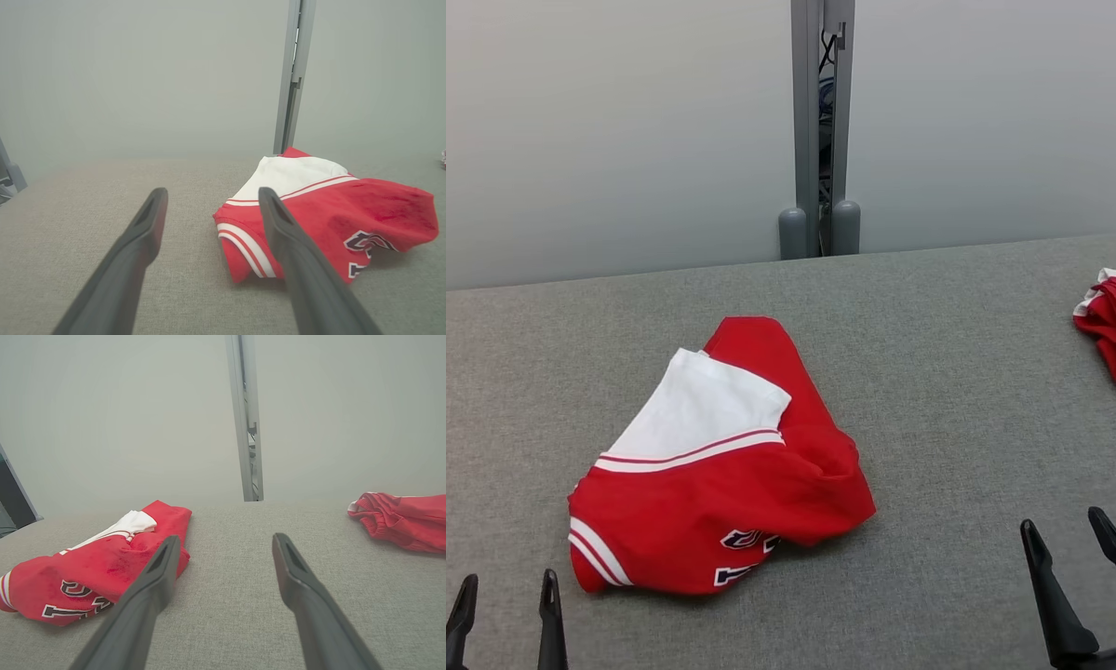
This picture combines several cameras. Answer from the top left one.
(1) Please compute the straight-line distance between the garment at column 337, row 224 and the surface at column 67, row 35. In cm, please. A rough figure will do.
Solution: around 80 cm
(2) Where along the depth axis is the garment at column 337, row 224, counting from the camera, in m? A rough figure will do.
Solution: around 0.20 m
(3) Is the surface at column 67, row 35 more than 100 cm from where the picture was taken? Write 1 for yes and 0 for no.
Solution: 0
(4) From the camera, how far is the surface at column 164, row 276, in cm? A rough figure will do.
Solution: around 22 cm
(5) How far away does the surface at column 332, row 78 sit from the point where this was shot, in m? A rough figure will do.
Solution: around 0.73 m
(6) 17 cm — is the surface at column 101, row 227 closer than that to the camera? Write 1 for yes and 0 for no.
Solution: 0
